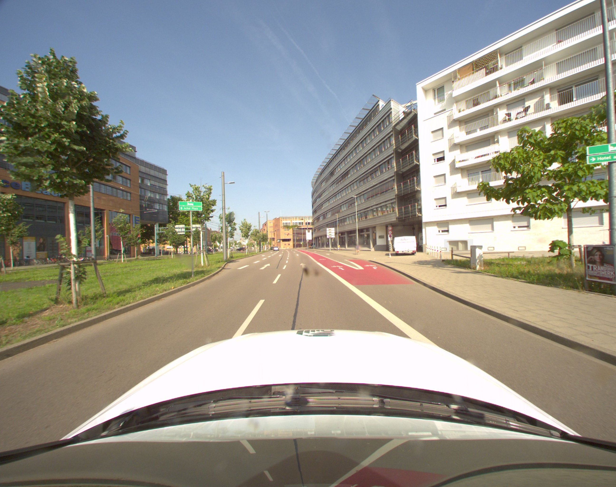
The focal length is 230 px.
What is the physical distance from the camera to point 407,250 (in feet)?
81.5

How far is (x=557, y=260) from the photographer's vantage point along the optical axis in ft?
29.9

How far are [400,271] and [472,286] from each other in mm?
5235

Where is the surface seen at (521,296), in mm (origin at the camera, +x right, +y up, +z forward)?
(5114, -1325, 5649)

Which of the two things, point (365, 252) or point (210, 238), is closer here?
point (365, 252)

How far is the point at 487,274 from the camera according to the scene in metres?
9.12

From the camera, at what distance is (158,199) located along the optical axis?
6940 centimetres

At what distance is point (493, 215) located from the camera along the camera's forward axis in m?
24.6

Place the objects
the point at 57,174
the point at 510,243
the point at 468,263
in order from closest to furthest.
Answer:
the point at 57,174 < the point at 468,263 < the point at 510,243

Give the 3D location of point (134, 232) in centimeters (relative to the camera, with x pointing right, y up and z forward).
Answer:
(-3568, 186, 4626)

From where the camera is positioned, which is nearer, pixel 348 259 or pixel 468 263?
pixel 468 263

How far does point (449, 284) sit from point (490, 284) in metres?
1.10

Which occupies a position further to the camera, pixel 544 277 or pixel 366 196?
pixel 366 196

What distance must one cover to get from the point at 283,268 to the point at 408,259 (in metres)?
10.7

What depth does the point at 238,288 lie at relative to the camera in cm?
835

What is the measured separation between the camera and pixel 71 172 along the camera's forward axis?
521 centimetres

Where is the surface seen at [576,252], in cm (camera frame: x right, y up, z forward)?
(2064, -83, 1800)

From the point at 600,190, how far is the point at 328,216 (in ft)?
190

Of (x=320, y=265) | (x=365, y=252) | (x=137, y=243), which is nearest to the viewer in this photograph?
(x=320, y=265)

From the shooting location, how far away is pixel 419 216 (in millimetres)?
31093

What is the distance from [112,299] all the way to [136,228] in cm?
5119

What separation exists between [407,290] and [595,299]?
3.99 m

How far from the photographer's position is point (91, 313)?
5.01 meters
